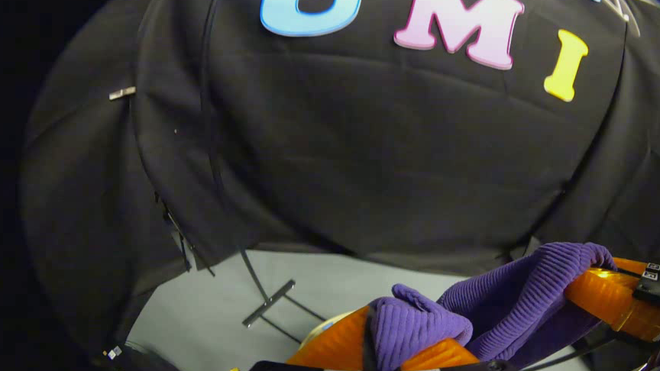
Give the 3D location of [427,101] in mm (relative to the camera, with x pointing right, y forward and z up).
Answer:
(250, 583, 263)

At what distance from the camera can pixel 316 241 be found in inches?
38.74

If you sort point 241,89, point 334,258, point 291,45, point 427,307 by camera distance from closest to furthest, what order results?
1. point 427,307
2. point 291,45
3. point 241,89
4. point 334,258

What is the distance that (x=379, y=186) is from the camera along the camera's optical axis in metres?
0.759

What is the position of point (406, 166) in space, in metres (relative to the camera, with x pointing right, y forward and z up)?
(0.227, 0.701, 0.068)

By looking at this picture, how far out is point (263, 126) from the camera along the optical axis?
0.724 metres

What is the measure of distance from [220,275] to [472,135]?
1.193 meters

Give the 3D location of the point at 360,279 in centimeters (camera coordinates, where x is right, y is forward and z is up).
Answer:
(10.7, 90.2, -42.6)

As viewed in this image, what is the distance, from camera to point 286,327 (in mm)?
756

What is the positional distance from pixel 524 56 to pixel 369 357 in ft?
2.650

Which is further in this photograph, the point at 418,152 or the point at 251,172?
the point at 251,172

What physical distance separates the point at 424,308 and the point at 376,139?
618mm

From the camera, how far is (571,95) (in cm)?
43.7

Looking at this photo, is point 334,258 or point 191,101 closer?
point 191,101

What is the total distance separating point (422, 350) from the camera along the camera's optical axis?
0.260 ft

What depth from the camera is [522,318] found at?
85 millimetres

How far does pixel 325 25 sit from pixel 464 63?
394 mm

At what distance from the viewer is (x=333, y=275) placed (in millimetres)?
937

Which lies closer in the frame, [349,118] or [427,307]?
[427,307]

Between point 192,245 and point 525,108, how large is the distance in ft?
4.651

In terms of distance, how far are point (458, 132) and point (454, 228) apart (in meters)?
0.419

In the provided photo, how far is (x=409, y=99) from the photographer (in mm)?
591

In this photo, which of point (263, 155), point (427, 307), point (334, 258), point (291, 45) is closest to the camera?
point (427, 307)
